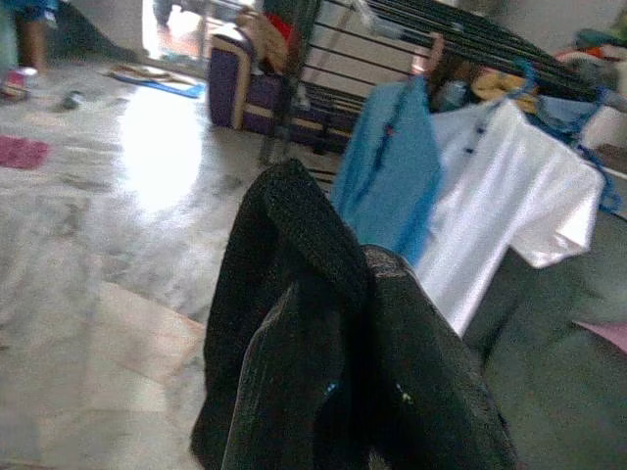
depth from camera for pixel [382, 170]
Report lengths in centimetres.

Pixel [382, 170] sits about 75.3 cm away.

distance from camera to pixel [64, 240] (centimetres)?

About 114.8 cm from the camera.

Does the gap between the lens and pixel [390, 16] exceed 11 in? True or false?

true

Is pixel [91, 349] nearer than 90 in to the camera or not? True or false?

true

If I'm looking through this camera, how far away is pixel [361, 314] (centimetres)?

About 6.8 cm.

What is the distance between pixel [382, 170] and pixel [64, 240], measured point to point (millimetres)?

Close to 952 mm.

